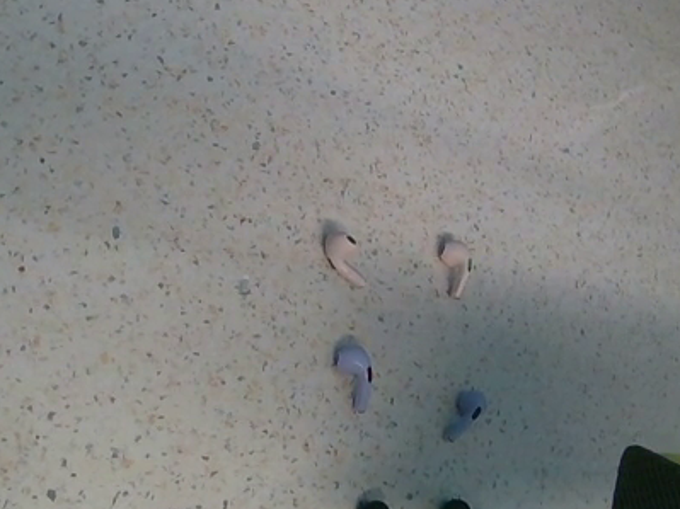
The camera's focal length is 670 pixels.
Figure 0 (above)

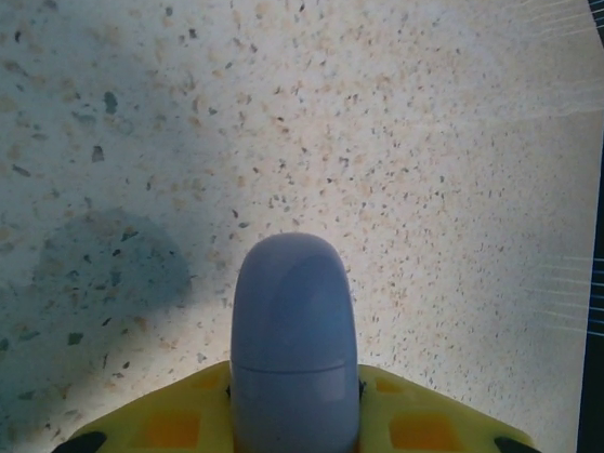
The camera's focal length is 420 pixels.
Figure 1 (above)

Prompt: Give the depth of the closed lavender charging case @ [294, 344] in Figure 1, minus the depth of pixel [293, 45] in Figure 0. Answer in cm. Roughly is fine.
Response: -29 centimeters

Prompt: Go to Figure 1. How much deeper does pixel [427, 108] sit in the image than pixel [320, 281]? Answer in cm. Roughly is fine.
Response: 13 centimeters

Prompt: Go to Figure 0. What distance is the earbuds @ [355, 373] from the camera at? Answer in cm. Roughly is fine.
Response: 33 centimeters

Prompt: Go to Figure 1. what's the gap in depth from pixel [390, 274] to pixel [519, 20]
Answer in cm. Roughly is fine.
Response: 11 centimeters

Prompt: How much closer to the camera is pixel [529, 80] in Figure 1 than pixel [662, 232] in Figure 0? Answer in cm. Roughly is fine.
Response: 21 centimeters

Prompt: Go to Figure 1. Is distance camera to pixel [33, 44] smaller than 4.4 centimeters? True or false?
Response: false

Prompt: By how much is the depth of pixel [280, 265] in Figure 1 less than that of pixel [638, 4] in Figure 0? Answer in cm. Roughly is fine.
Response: 52 centimeters

